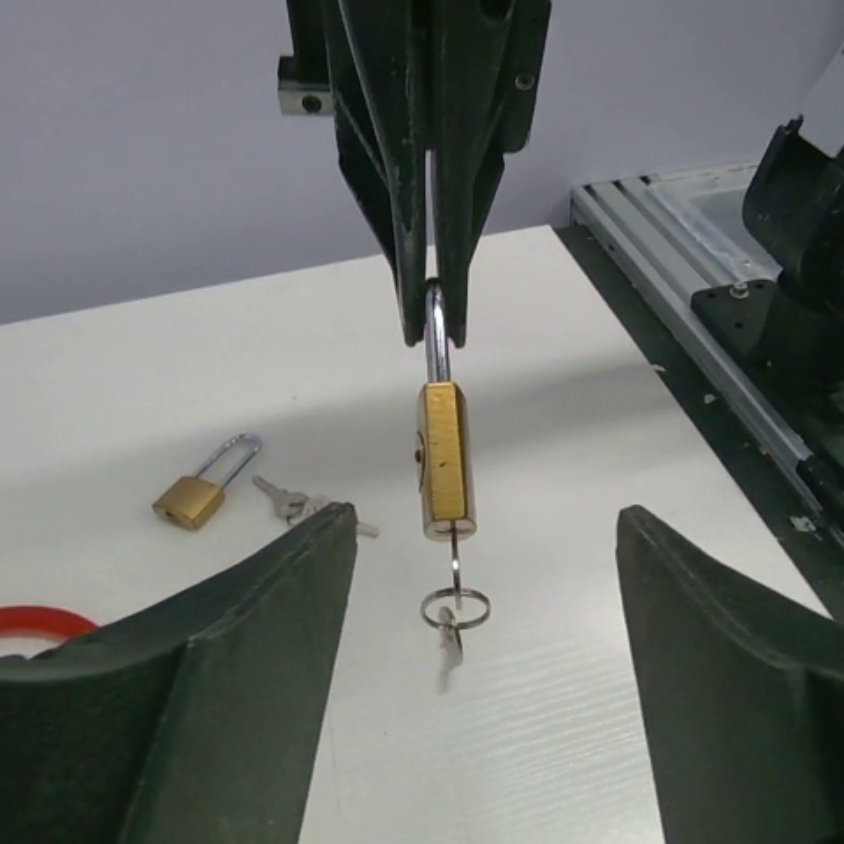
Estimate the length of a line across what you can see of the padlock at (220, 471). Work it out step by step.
Actual size: about 7.4 cm
Edge pixels: (171, 521), (256, 436)
Apparent size = sqrt((256 - 171)^2 + (521 - 436)^2) = 120 px
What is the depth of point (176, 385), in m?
0.47
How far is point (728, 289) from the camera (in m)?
0.51
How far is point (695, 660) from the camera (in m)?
0.09
